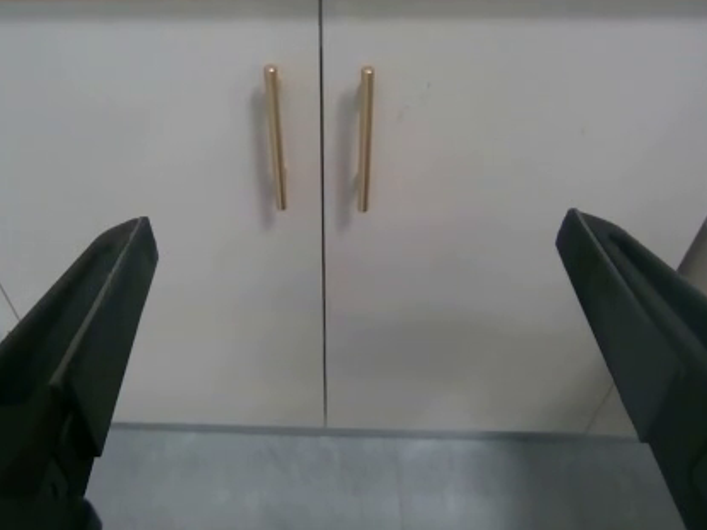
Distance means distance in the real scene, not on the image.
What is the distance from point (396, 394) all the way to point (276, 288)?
0.27 m

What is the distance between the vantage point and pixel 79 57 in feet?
1.46

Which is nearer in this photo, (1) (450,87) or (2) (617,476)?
(1) (450,87)

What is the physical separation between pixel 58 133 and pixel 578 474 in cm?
91.9

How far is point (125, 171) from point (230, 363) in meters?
0.32

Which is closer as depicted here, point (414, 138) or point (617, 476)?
point (414, 138)

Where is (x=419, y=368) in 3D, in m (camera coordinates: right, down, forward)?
(0.089, 0.143, 0.767)

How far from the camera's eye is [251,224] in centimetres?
57.9

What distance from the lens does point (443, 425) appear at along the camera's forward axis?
0.87 meters

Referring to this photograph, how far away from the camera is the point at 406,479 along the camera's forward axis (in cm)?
91.9

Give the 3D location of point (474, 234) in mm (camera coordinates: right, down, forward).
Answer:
(129, -33, 605)

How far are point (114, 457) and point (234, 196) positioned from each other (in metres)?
0.60

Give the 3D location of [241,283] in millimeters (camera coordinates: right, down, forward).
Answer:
(-133, 22, 639)

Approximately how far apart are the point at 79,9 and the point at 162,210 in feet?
0.67

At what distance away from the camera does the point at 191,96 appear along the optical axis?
476 mm

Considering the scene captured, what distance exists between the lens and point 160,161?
520mm

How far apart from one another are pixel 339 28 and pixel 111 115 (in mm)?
221

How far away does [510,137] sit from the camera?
52.3 cm

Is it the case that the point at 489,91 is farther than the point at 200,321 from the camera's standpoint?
No

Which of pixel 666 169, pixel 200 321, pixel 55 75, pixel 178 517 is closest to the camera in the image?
pixel 55 75

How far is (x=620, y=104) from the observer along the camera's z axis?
50.5 centimetres

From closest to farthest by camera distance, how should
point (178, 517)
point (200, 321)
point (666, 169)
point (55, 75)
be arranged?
point (55, 75) < point (666, 169) < point (200, 321) < point (178, 517)

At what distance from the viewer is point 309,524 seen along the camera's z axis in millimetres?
859
